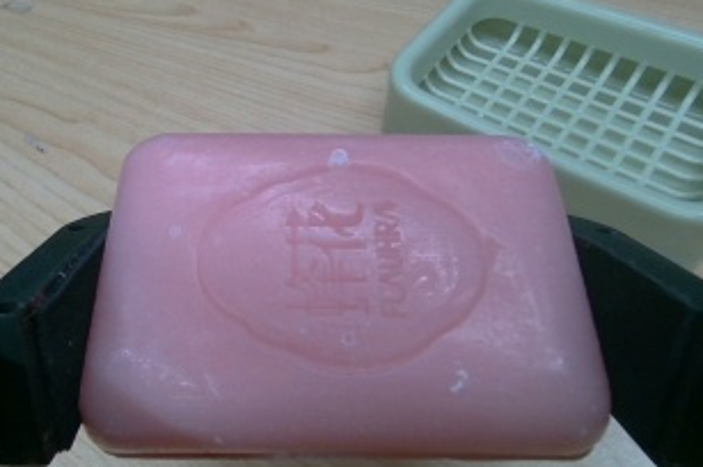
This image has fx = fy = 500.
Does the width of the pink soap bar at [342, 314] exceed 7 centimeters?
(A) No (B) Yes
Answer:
A
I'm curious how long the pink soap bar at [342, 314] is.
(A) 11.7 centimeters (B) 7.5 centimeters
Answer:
B
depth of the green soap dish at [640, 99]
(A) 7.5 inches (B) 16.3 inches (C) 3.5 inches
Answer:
A
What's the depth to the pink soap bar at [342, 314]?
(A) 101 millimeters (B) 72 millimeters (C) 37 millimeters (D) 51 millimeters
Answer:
B
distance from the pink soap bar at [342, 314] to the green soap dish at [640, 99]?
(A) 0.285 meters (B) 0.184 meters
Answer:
B
